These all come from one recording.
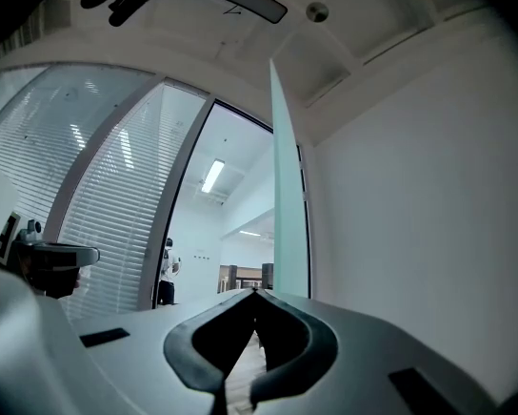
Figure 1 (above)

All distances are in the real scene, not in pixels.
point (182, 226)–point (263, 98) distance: 3.42 m
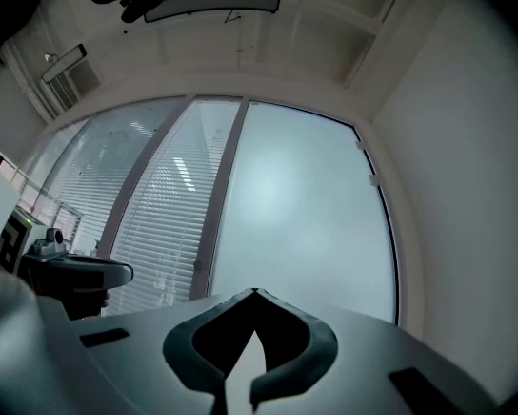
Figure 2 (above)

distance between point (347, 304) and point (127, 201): 1.05 m
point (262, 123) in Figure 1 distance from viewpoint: 1.18 m
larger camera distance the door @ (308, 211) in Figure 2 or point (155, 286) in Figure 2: The door @ (308, 211) in Figure 2
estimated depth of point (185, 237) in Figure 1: 3.48 m
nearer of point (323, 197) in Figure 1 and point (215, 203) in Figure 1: Point (323, 197) in Figure 1
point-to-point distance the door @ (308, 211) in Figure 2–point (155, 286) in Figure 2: 0.69 m
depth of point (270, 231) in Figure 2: 0.56 m
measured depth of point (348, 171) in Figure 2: 0.80 m
